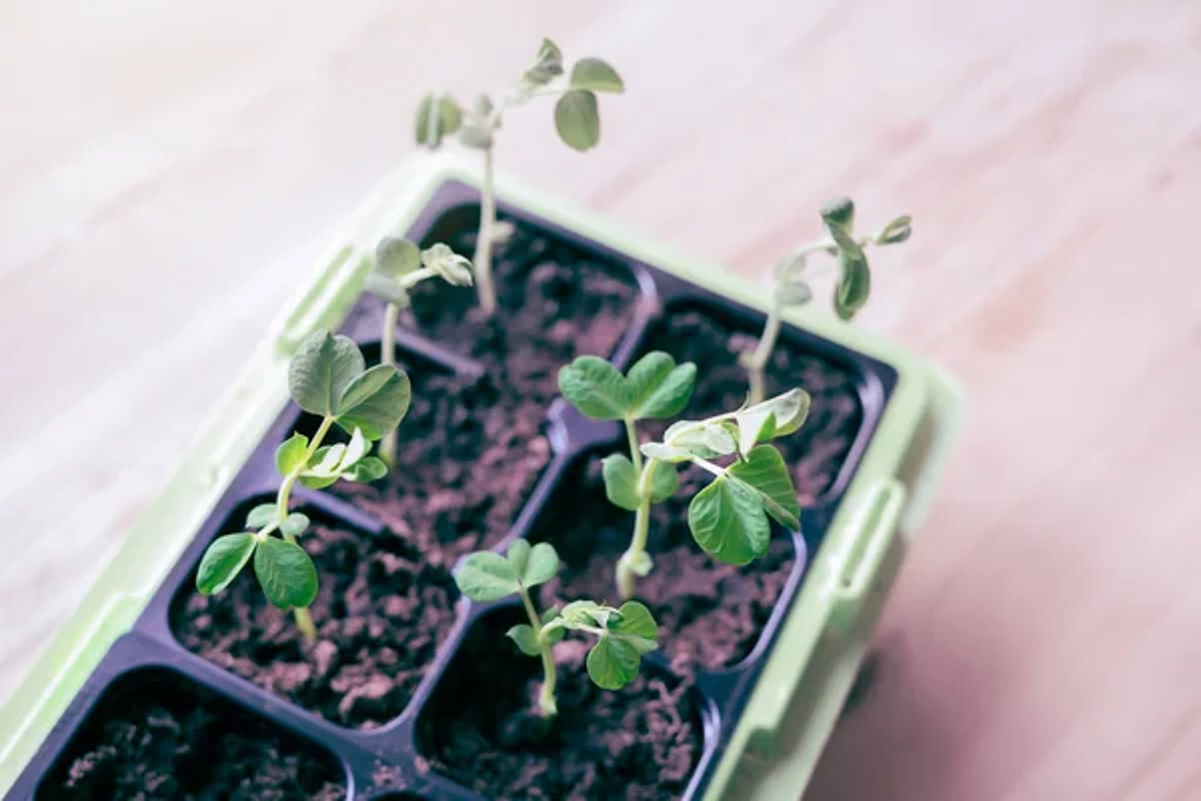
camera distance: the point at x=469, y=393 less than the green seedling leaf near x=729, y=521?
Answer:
No
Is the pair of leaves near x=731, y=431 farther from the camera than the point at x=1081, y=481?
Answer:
No
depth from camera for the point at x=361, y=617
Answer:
44.1 cm
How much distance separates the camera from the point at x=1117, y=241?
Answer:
54.6 cm
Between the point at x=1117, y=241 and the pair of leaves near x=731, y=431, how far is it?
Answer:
20.2 cm
